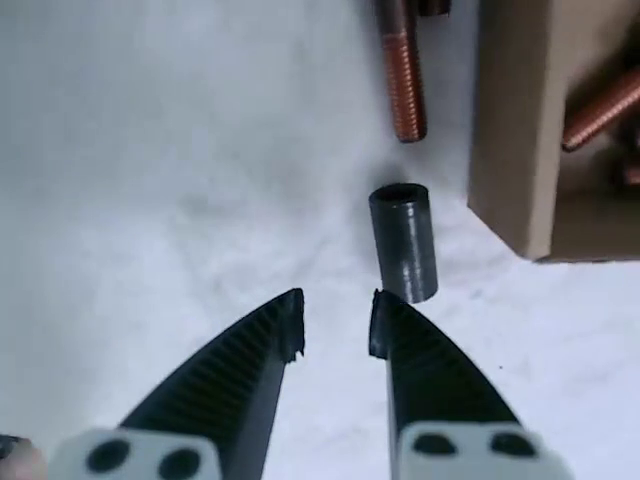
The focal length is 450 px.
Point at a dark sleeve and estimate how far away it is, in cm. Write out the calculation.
Position in the image: (403, 250)
Endpoints: (376, 246), (433, 240)
Apparent span = √((433 - 376)² + (246 - 240)²) = 57 px
True span ≈ 1.8 cm
Depth = focal length × true span / apparent span = 450 × 1.8 / 57 = 14.2 cm
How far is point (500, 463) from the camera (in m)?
0.07
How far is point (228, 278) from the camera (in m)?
0.16
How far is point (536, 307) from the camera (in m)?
0.17
